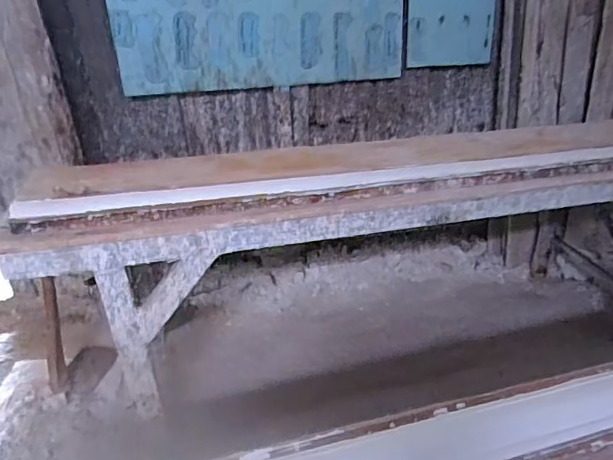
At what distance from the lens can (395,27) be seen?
7.409 feet

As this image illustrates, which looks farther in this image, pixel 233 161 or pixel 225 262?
pixel 225 262

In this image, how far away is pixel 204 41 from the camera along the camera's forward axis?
2.12 meters

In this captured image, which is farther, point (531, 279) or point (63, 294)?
point (531, 279)

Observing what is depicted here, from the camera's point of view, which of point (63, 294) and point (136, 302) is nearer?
point (136, 302)

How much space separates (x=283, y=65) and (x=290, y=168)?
2.163ft

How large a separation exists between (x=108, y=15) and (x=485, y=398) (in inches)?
76.24

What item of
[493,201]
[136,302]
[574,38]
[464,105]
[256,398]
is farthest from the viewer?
[464,105]

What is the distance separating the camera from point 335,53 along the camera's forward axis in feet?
7.34

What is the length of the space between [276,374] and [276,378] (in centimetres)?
2.9

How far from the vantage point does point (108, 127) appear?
2232mm

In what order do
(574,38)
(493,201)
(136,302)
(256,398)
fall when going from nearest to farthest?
(136,302)
(493,201)
(256,398)
(574,38)

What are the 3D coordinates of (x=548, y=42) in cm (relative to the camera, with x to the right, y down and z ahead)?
(110.7, -85.7, 227.7)

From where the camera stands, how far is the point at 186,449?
175.6 cm

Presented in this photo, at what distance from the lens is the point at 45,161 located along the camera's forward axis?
6.557 feet

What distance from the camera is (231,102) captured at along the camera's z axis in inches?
91.27

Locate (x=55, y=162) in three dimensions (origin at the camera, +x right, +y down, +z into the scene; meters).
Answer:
(-0.926, -0.249, 1.964)

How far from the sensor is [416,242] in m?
2.78

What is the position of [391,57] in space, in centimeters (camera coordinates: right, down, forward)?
(38.7, -78.1, 231.0)

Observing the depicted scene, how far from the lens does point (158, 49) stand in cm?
207.9

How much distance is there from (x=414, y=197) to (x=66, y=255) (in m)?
0.96

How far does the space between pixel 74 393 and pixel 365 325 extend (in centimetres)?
118.4

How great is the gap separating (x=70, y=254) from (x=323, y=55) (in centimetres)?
138.3
